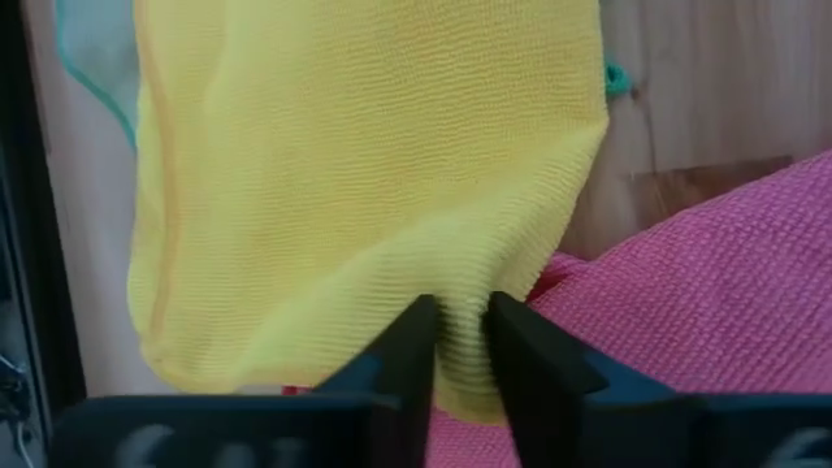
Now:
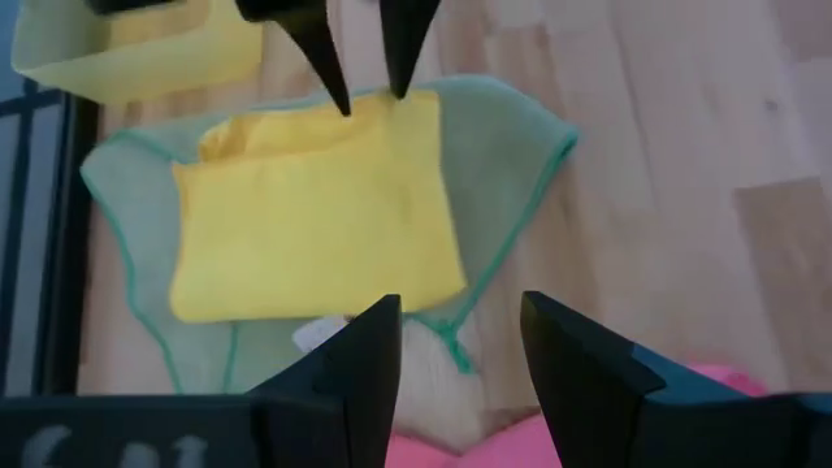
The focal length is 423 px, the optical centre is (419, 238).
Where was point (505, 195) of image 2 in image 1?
out of view
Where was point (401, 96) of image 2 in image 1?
out of view
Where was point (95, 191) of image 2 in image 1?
out of view
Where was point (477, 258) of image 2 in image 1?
out of view
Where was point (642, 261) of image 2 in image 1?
out of view
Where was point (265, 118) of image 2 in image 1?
out of view
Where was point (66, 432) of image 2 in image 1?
on the gripper
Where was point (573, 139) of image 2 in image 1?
out of view
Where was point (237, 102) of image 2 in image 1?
out of view
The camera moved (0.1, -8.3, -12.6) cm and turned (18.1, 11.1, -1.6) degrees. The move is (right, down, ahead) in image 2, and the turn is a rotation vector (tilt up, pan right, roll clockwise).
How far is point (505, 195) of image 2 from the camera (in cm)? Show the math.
In image 1: out of view, so can't triangulate
Estimated depth ≈ 27.9 cm
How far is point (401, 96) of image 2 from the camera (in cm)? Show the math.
In image 1: out of view, so can't triangulate
Estimated depth ≈ 22.4 cm
